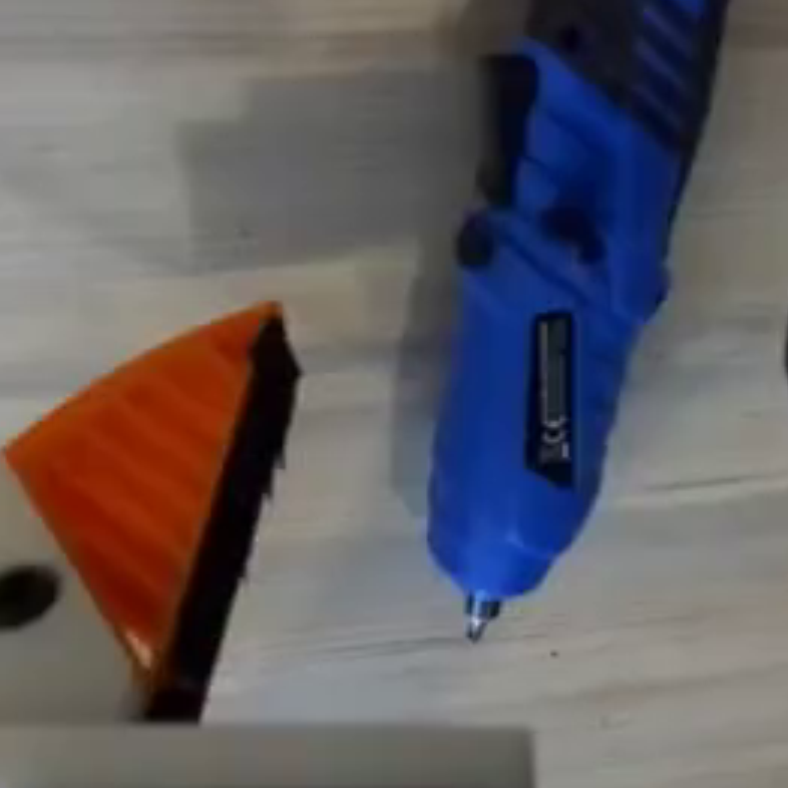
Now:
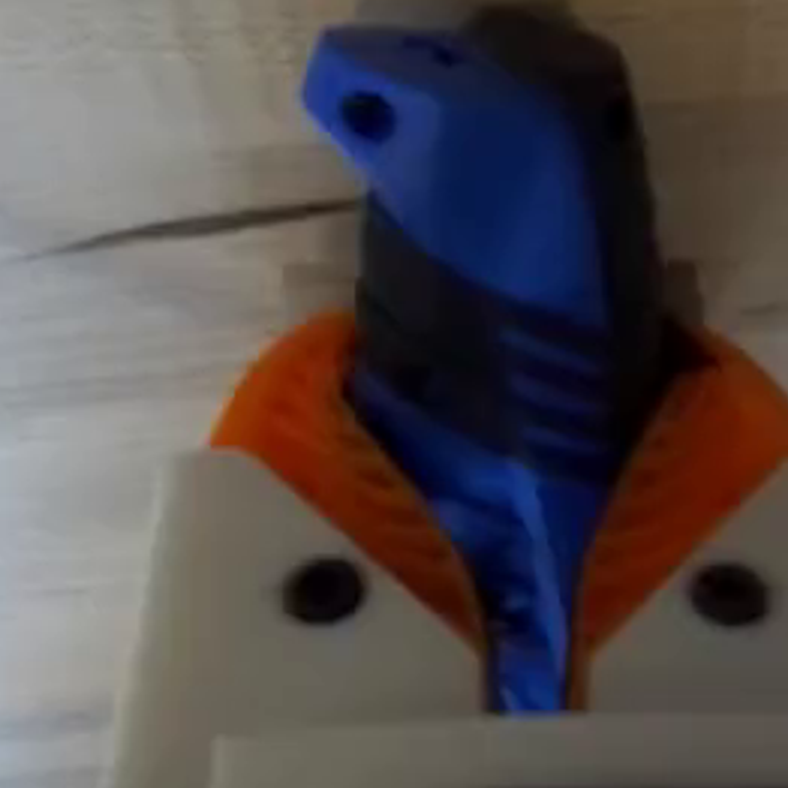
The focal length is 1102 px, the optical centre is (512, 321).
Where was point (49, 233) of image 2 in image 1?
out of view
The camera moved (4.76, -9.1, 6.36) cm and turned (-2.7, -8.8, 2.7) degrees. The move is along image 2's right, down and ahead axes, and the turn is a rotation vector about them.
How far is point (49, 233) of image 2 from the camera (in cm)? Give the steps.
Same point in image 1: out of view, so can't triangulate
Estimated depth ≈ 19.0 cm
